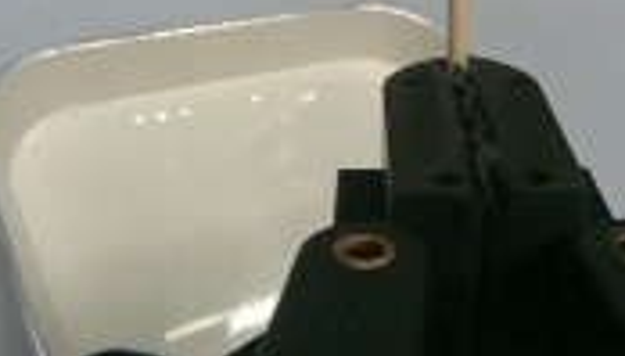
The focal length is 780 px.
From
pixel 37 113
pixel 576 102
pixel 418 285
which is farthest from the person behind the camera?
pixel 576 102

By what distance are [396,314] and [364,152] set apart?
17.3cm

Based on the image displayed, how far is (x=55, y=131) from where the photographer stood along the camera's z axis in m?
0.212

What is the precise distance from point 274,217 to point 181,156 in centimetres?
3.1

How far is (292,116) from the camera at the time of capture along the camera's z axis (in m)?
0.238

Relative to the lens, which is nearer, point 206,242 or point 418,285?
point 418,285

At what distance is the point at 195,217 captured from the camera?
208mm

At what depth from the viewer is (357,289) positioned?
69mm

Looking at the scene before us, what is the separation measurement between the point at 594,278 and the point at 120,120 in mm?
171

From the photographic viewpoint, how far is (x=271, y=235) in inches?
8.29

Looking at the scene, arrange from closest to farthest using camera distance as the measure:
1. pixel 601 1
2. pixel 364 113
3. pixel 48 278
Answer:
1. pixel 48 278
2. pixel 364 113
3. pixel 601 1

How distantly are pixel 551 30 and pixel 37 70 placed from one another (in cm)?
20.1

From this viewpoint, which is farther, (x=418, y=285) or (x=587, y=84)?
(x=587, y=84)

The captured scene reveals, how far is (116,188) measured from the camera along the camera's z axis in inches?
8.14

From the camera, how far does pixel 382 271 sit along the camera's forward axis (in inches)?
2.81

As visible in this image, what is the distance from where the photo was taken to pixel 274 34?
0.239 m

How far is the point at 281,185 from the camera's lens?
0.221 metres

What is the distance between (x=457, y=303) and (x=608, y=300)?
0.018m

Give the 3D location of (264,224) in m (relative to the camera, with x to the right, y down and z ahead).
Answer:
(-0.012, 0.012, 0.212)

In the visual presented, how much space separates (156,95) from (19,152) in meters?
0.041

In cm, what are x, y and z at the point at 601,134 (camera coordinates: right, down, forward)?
(10.5, -1.6, 27.6)

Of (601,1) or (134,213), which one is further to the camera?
(601,1)

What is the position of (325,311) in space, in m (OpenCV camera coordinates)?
(0.001, 0.011, 0.066)
